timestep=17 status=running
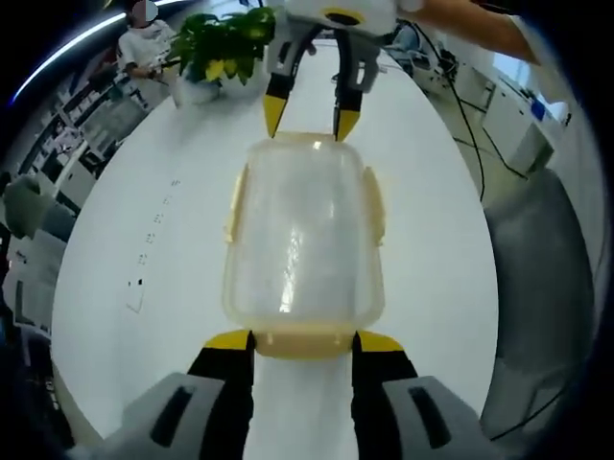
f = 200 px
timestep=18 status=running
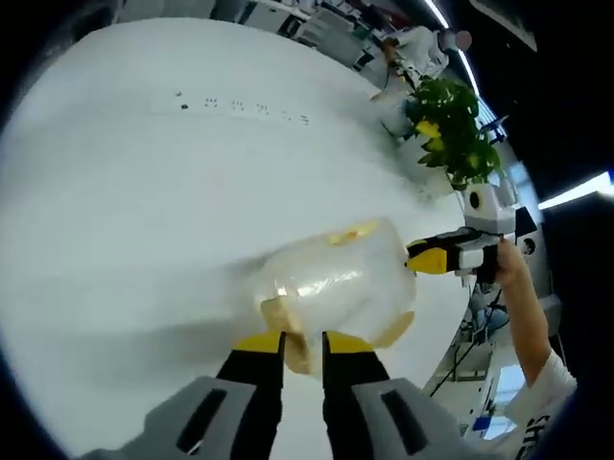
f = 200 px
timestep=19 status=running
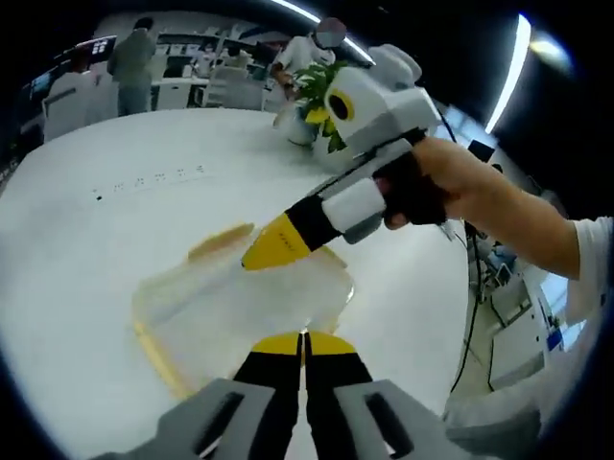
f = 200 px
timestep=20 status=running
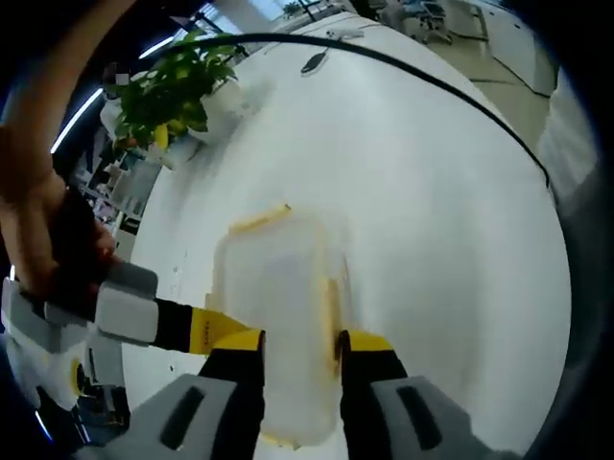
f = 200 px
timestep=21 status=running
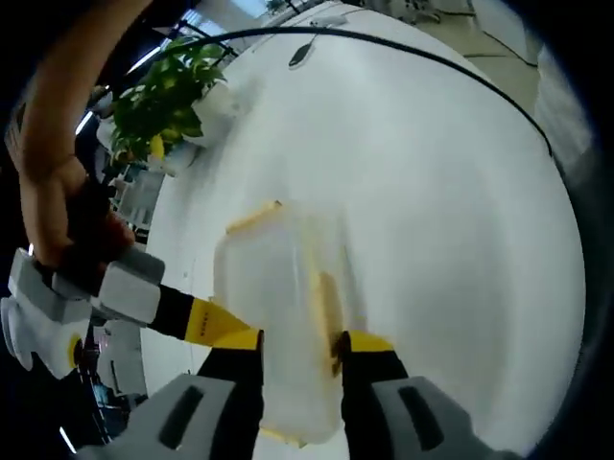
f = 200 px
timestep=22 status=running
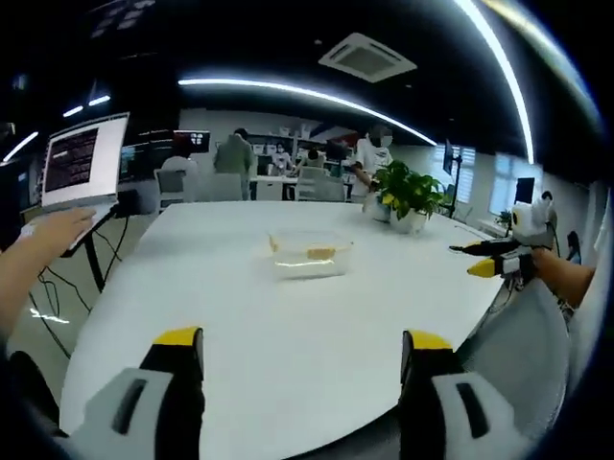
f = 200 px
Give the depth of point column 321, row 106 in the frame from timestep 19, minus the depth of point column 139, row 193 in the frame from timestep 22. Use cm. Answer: -299.0
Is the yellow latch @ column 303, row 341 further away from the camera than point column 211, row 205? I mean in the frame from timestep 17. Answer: no
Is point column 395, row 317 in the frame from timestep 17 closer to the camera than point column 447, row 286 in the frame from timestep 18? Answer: yes
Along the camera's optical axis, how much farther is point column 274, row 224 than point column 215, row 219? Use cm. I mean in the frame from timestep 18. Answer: 3.7
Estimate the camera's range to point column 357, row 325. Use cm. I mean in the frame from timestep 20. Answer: 16.2
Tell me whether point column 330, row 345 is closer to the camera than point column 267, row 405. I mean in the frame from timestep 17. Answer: yes
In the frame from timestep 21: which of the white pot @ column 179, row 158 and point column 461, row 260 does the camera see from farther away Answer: white pot @ column 179, row 158
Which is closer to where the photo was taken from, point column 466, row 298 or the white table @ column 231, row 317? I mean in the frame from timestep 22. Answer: white table @ column 231, row 317
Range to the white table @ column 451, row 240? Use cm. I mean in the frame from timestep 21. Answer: 13.1
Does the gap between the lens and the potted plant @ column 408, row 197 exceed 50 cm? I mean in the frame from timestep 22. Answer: yes
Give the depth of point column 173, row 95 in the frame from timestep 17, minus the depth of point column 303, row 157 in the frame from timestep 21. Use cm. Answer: 23.8
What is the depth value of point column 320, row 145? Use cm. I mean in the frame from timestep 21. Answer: 24.1
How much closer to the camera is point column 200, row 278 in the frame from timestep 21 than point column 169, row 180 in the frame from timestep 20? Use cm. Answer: 30.9
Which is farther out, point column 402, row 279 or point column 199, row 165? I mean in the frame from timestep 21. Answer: point column 199, row 165
